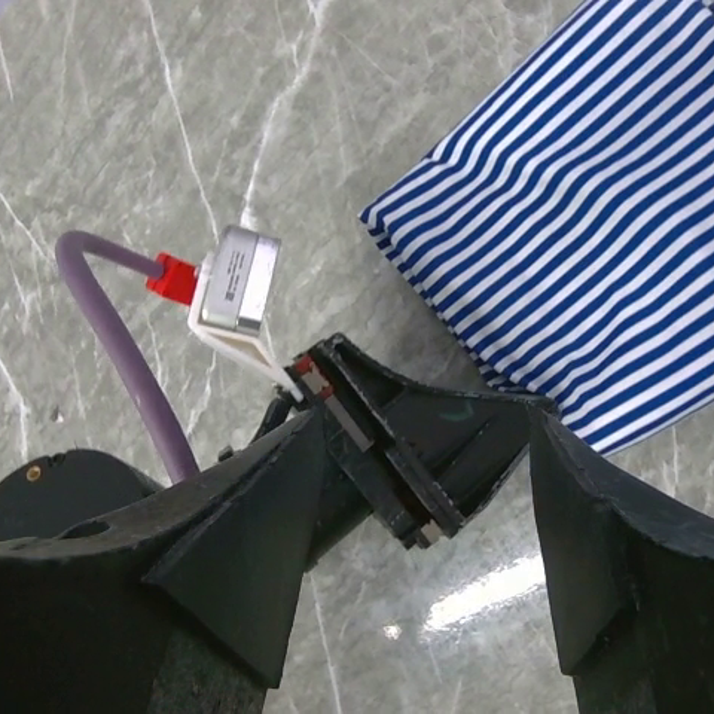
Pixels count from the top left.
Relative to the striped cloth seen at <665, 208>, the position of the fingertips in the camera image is lower.
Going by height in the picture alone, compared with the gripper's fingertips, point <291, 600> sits lower.
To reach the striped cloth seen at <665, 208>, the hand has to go right.
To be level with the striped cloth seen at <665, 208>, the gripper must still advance 0.150 meters.
